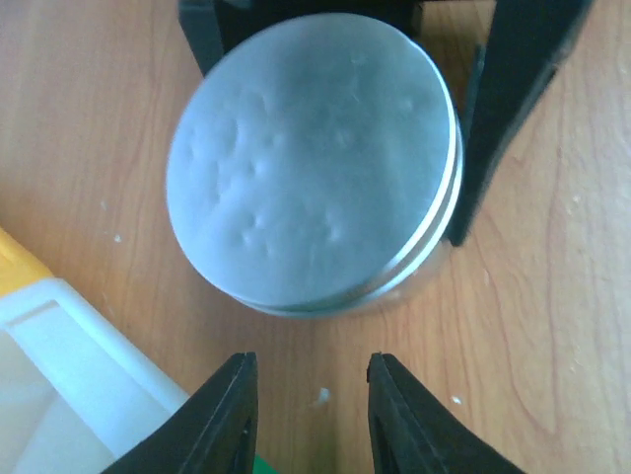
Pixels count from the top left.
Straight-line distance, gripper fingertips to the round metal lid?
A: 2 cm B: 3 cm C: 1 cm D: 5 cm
D
